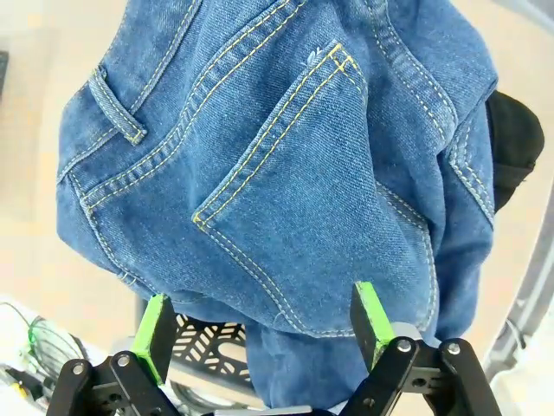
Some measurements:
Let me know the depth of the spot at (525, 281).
around 115.8 centimetres
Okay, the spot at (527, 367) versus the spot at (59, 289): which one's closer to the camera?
the spot at (59, 289)
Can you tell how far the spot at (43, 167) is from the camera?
around 37.5 centimetres
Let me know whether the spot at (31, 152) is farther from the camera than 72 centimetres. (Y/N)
N
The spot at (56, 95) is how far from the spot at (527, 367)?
around 186.5 centimetres
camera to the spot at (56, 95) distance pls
around 34.7 centimetres
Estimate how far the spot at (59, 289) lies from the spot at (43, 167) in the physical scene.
around 19.7 centimetres
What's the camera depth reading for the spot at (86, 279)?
around 40.3 centimetres
